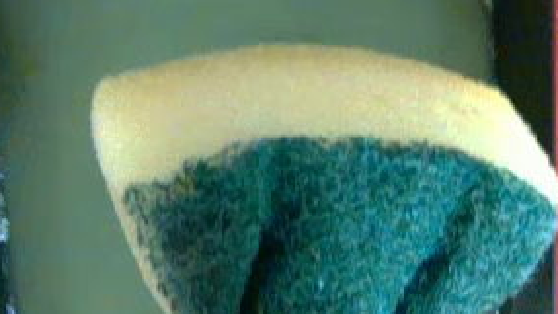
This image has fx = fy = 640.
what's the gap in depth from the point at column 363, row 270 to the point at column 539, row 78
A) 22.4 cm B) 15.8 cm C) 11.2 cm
C)

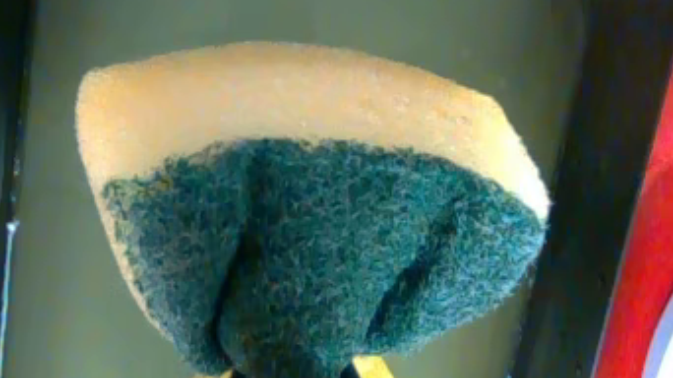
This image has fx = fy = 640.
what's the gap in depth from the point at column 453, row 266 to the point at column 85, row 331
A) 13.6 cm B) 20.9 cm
A)

